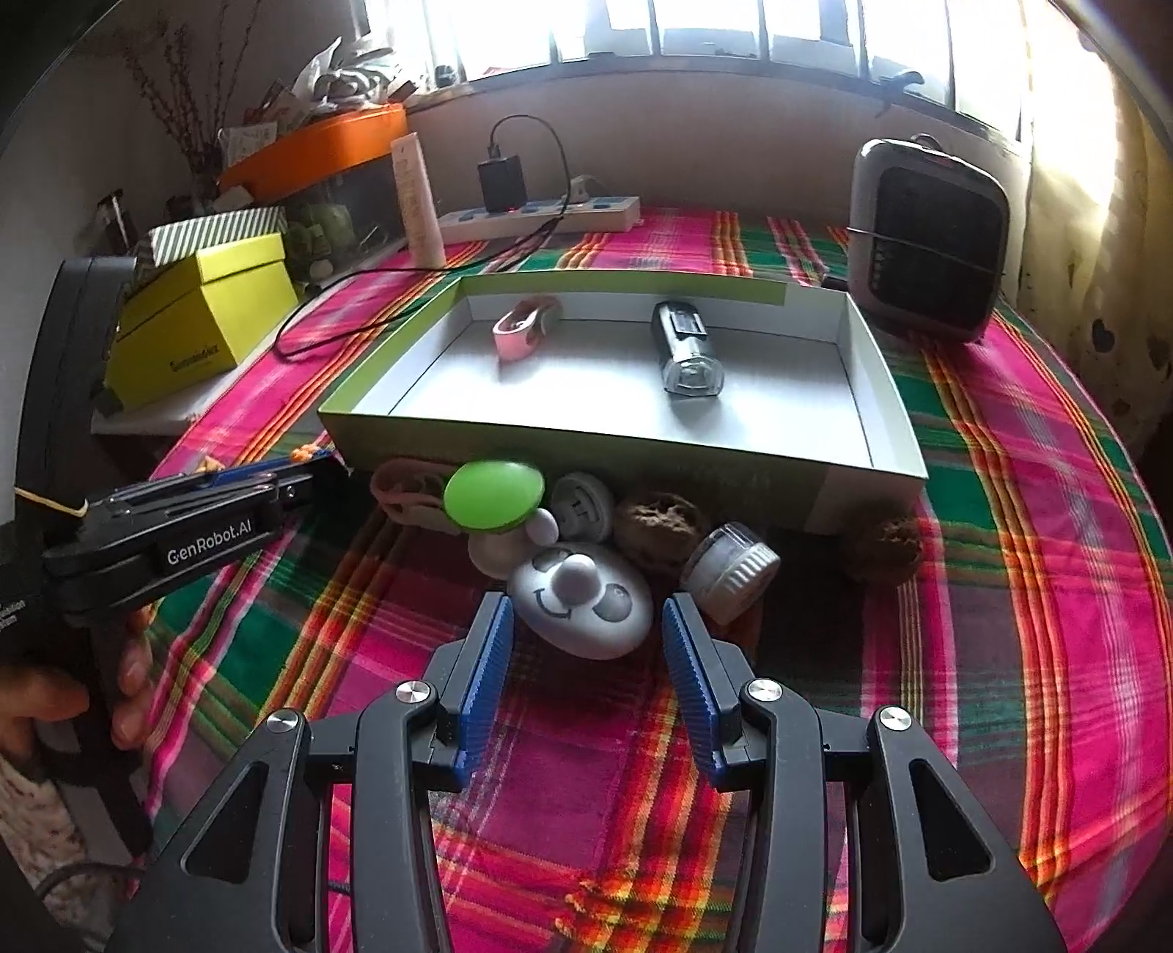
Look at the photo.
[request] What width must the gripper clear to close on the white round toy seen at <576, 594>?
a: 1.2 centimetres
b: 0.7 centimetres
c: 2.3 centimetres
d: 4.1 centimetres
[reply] d: 4.1 centimetres
